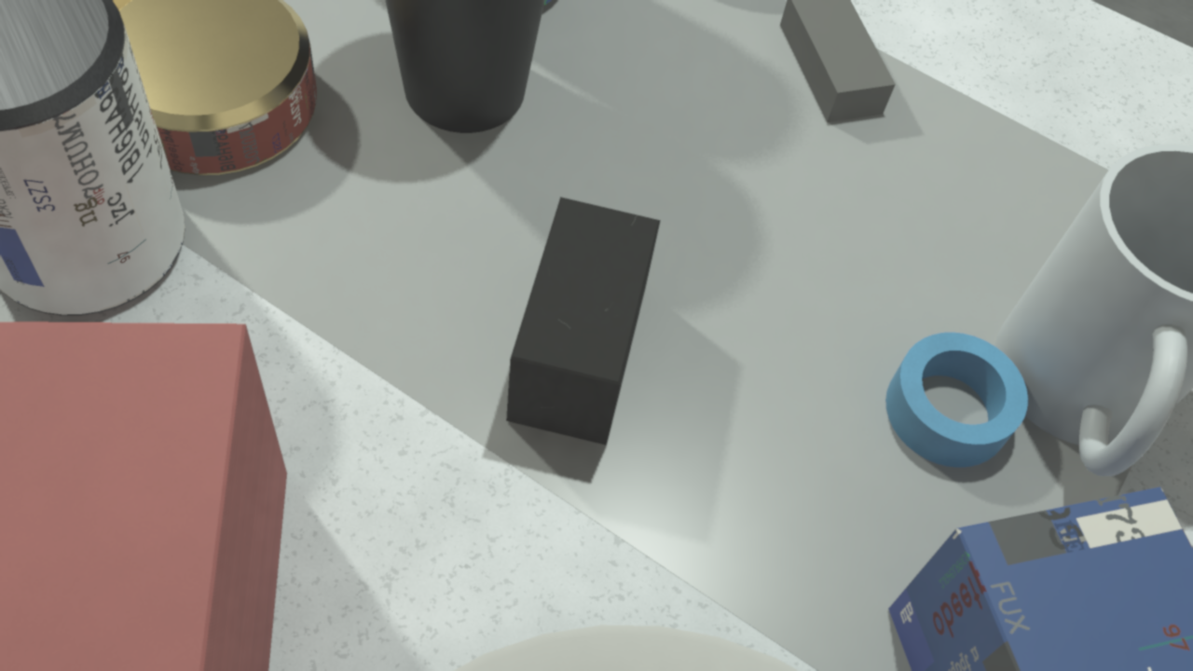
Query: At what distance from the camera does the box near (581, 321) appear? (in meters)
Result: 0.423m.
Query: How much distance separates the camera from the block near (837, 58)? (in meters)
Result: 0.542m.
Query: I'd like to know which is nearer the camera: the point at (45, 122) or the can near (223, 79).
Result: The point at (45, 122).
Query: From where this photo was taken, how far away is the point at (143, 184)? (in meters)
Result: 0.428m.
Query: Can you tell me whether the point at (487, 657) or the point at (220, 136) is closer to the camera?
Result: The point at (487, 657).
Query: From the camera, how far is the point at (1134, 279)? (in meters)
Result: 0.396m.
